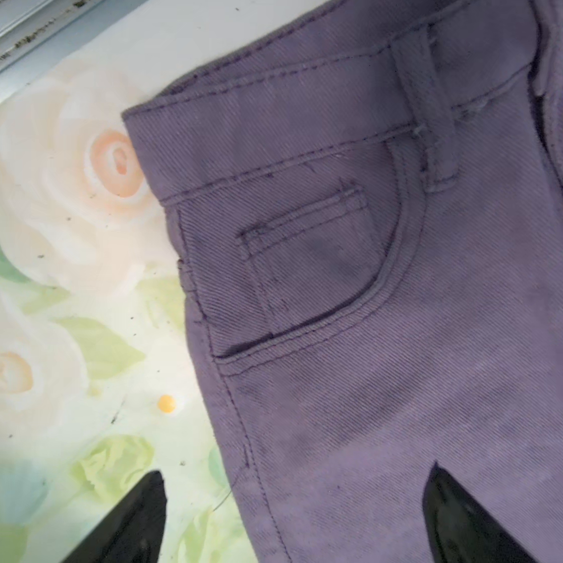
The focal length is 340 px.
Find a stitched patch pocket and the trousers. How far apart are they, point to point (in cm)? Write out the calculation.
Stitched patch pocket: at (314, 259), depth ≈ 15.1 cm
Trousers: at (472, 185), depth ≈ 15.3 cm
Offset in the image plane ≈ 7.8 cm
Depth offset = 15.3 − 15.1 = 0.2 cm
Distance = √(offset in the image plane² + depth offset²) = √(7.8² + 0.2²) = 7.8 cm
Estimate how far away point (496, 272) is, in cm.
16.2
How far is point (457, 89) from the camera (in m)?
0.14
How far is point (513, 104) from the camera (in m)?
0.15
